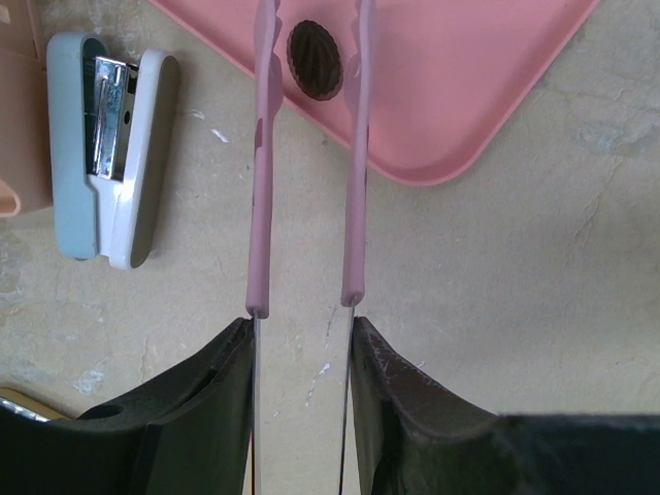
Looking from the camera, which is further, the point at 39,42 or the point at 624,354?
the point at 624,354

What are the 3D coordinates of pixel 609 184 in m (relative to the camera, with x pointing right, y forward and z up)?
(0.148, 0.233, 0.033)

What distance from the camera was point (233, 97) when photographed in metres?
0.22

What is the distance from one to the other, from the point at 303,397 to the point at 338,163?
0.14 meters

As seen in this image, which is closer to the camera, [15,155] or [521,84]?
[15,155]

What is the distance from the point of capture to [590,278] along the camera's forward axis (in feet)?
0.81

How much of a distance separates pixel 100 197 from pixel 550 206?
225mm

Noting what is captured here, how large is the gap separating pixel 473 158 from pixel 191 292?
0.16 m

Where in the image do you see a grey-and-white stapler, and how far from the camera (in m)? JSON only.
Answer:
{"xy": [105, 144], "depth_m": 0.200}

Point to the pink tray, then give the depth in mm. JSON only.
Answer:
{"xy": [461, 83], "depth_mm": 218}

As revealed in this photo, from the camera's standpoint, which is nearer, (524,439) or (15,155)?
(524,439)

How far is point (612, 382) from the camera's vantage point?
0.26 metres

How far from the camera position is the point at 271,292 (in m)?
0.24

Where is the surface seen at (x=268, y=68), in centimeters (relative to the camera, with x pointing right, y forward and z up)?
(-2.0, 14.8, 6.0)

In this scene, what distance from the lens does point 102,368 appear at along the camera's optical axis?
25.3cm

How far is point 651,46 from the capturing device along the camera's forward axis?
21.8 cm

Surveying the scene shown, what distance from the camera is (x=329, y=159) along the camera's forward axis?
0.746 feet

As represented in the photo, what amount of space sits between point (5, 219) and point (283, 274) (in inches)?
5.88

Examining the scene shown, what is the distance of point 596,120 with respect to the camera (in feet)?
0.74
